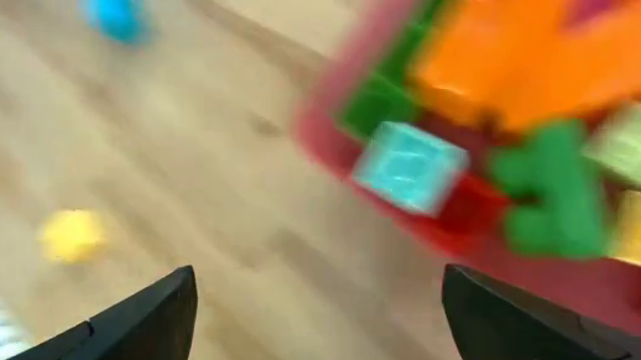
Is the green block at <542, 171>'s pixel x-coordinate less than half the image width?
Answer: No
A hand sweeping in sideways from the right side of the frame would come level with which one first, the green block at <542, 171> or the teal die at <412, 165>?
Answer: The green block
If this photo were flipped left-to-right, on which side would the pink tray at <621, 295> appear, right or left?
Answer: Left
